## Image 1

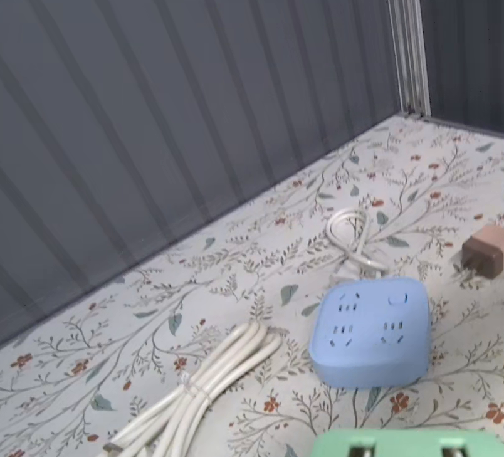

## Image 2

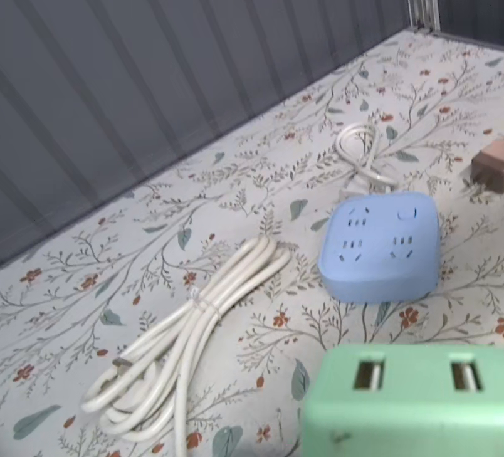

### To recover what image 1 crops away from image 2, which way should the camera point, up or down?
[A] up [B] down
[B] down

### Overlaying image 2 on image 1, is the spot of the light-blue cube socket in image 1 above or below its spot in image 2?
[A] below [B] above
[A] below

